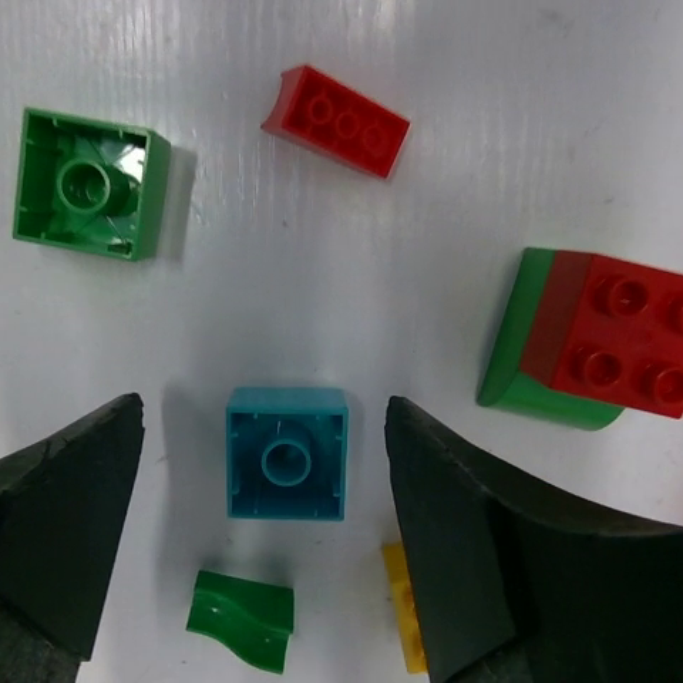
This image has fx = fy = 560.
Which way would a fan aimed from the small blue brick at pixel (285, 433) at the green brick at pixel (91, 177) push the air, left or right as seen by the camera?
left

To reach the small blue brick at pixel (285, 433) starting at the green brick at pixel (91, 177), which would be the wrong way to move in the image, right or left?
left

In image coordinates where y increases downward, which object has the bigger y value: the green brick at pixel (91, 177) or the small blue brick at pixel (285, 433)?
the small blue brick

